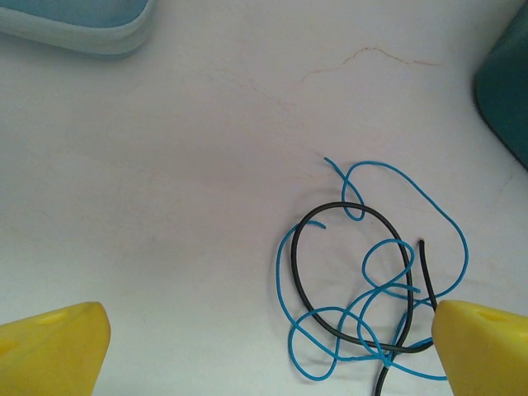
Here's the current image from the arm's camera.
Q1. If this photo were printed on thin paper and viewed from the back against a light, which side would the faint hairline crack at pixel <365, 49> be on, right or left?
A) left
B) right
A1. A

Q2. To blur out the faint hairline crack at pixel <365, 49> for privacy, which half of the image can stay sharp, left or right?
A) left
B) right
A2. A

